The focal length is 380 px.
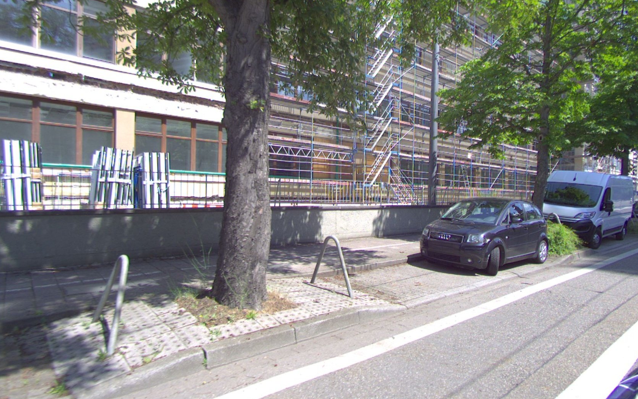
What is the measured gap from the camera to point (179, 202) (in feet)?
27.3

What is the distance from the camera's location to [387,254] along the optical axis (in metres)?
8.87

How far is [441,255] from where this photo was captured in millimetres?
7940

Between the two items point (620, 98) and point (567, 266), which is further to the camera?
point (620, 98)

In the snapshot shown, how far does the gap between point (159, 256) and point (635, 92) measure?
60.4 ft

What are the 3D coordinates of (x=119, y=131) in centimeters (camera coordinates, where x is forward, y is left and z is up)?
(1567, 817, 271)

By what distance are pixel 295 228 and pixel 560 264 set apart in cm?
657

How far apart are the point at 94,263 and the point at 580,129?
67.1 feet

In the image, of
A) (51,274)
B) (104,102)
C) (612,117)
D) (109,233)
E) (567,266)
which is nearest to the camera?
(51,274)

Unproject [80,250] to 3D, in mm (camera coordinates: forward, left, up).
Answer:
(7132, 4417, -907)

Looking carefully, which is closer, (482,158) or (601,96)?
(601,96)

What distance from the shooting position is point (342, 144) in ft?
77.8

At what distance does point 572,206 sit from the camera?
474 inches

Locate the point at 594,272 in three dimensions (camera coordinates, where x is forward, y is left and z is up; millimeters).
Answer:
(7770, -5699, -1450)

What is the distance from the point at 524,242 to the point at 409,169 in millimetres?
20029

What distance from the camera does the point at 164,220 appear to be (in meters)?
8.04

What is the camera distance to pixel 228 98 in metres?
4.45

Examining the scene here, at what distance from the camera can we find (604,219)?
39.5ft

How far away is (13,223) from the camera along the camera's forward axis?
649cm

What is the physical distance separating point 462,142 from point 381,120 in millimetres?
12311

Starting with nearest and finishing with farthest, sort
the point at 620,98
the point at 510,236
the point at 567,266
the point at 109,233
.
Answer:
the point at 109,233, the point at 510,236, the point at 567,266, the point at 620,98

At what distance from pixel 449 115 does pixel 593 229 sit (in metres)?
5.54
